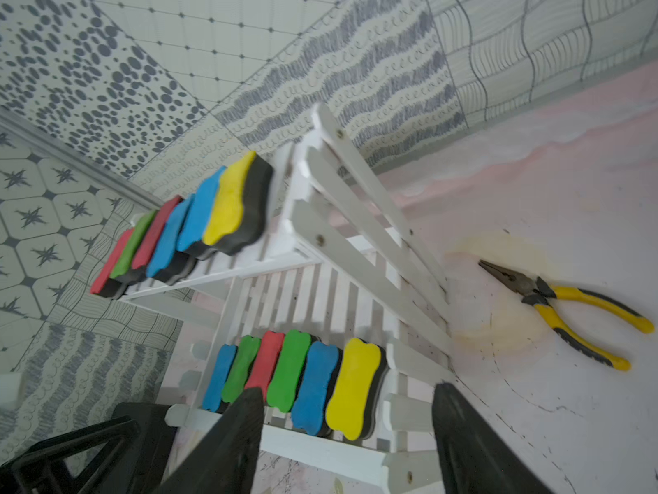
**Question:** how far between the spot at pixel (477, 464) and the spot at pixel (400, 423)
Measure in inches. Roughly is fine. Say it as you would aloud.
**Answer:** Five inches.

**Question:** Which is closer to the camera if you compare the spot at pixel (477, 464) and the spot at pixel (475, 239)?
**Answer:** The spot at pixel (477, 464).

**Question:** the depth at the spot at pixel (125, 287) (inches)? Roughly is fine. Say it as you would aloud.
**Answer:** Twelve inches.

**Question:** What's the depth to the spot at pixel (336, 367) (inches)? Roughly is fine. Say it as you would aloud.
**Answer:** Ten inches.

